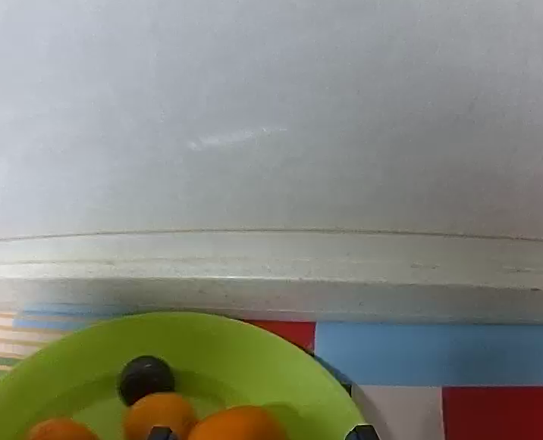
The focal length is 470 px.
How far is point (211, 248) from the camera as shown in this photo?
0.246m

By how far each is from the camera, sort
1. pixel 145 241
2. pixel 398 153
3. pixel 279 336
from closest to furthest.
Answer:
pixel 398 153 < pixel 279 336 < pixel 145 241

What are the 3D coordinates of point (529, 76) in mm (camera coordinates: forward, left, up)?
(172, -109, 67)

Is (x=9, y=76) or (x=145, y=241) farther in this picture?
(x=145, y=241)

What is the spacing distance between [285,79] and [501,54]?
0.092 meters

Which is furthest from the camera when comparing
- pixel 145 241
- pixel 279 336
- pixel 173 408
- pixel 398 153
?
pixel 145 241

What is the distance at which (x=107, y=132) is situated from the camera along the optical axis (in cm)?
21.7

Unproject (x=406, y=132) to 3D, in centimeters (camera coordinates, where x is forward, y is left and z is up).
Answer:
(19.8, -5.9, 4.0)

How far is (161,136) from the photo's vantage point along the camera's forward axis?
0.215 metres

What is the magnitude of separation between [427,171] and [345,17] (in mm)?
79

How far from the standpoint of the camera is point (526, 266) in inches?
8.61

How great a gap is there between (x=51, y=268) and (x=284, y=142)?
16.0 cm

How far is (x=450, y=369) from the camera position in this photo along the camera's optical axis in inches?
8.54

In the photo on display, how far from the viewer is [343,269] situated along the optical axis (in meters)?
0.233

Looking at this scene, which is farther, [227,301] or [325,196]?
[227,301]

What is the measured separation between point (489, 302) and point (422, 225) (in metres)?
0.055

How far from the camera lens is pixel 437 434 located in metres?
0.193

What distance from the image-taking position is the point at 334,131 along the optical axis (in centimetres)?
20.3

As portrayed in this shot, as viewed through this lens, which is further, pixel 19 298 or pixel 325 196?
pixel 19 298

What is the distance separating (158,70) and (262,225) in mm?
92

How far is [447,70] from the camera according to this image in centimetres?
17.9

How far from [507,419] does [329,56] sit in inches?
7.32

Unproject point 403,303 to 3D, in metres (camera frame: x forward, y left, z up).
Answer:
(0.231, -0.068, -0.041)
